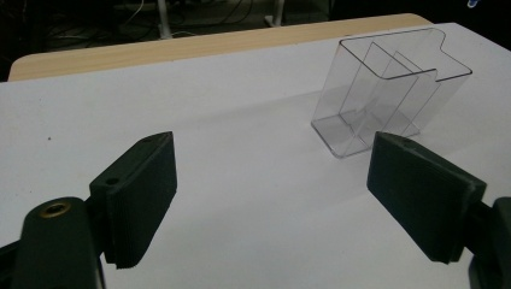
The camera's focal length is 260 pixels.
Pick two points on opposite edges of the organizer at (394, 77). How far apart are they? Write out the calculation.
True size: about 14.8 cm
Edge pixels: (315, 107), (457, 61)
Apparent size = sqrt((457 - 315)^2 + (107 - 61)^2) = 149 px
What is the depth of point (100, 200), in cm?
6.6
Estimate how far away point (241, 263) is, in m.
0.201
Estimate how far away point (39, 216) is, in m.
0.061
